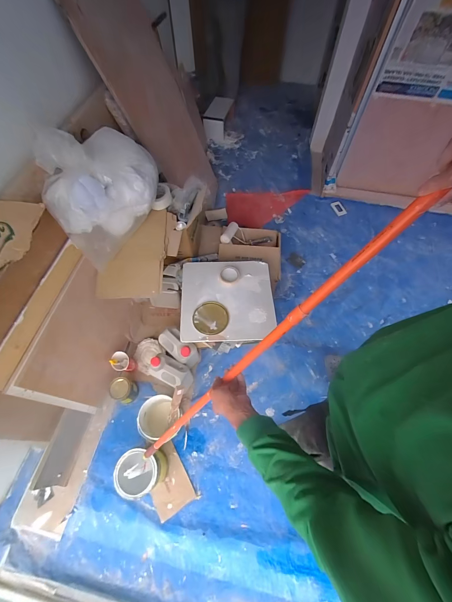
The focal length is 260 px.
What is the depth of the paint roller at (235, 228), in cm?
153.9
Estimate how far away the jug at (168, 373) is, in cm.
127.6
